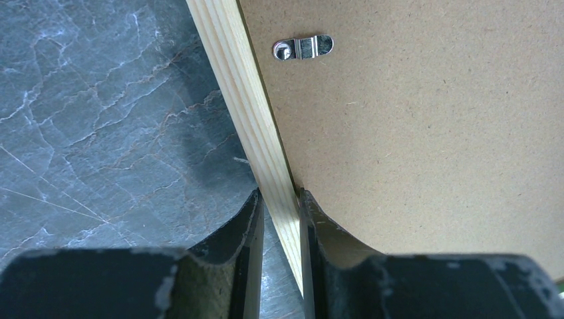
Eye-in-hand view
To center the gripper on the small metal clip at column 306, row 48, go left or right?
right
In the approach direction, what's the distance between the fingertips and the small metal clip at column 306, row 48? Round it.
~0.03 metres
